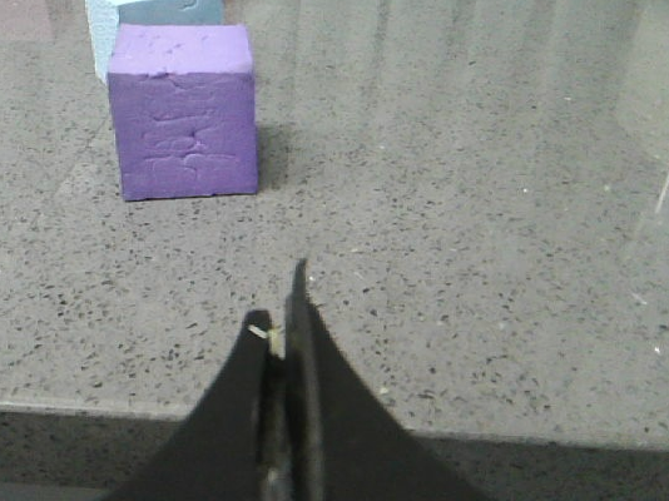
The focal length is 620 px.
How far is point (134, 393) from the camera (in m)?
0.183
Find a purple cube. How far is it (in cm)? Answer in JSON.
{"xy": [179, 78], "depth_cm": 24.3}
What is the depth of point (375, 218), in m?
0.259
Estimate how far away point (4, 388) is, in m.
0.185
